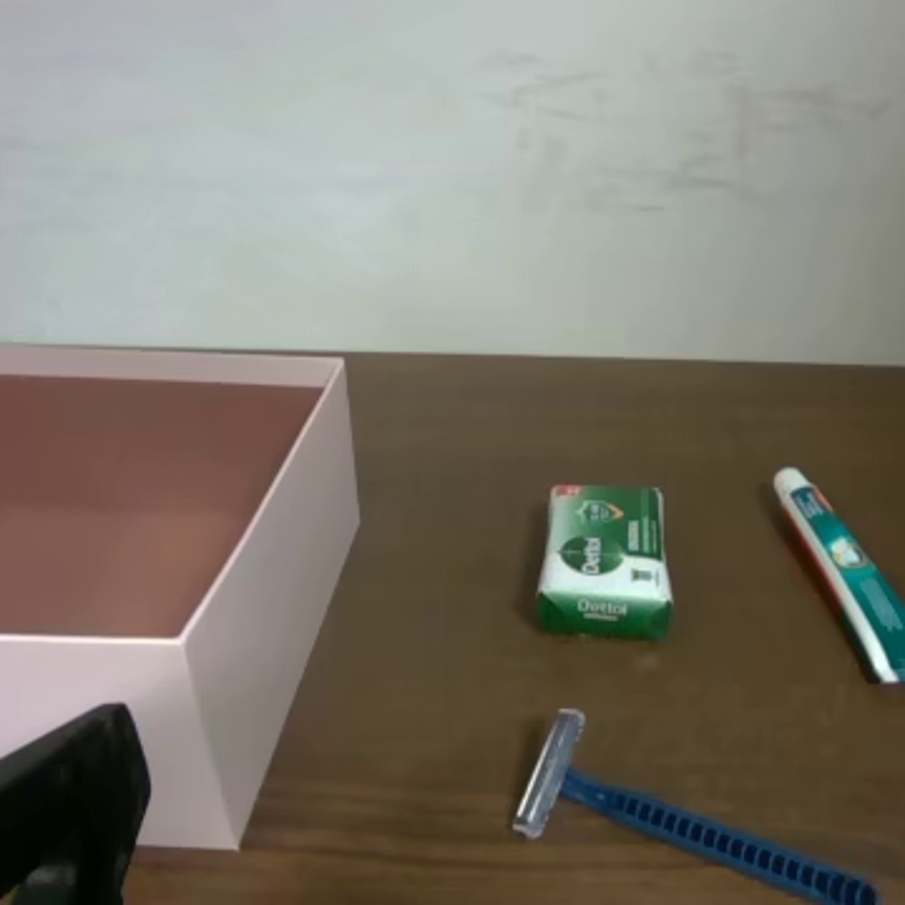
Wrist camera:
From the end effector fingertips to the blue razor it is 203 millimeters.
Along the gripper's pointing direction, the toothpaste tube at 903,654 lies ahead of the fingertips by 200 millimeters.
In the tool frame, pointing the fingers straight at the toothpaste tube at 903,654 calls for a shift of 151 millimeters to the right and 146 millimeters down.
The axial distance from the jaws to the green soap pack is 221 millimeters.
